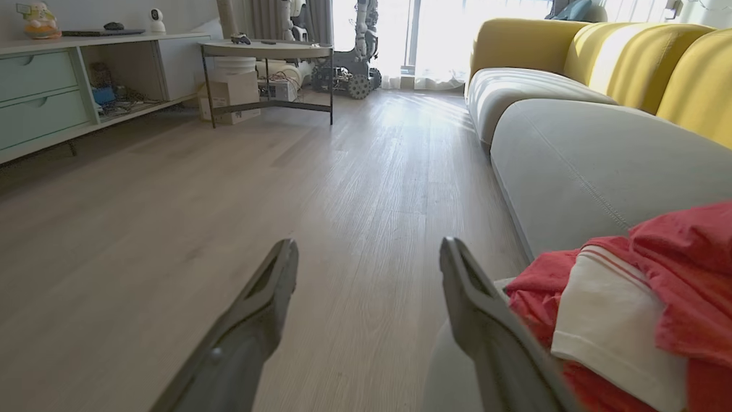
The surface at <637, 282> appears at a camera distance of 25.8 centimeters.
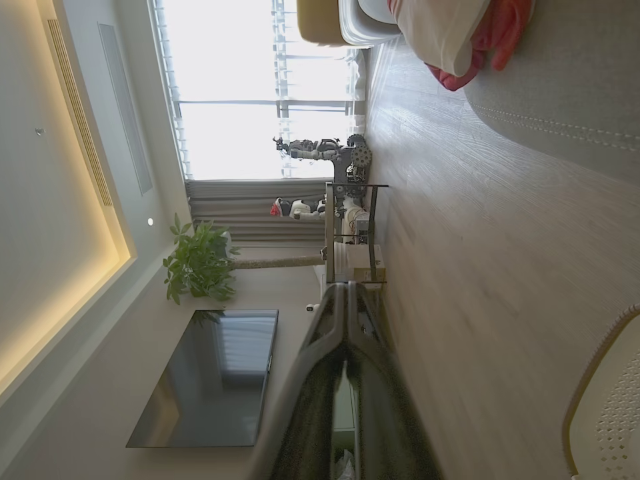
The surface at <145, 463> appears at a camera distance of 211.8 centimeters.
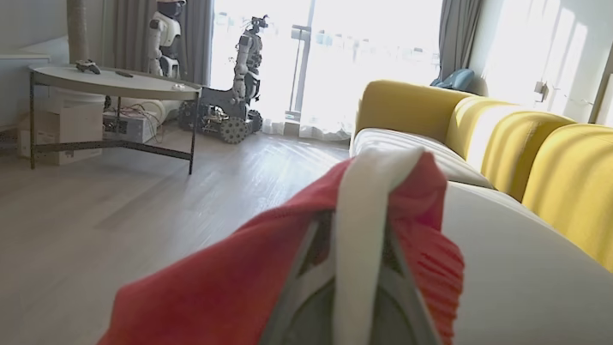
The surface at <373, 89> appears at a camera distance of 281.6 centimeters.
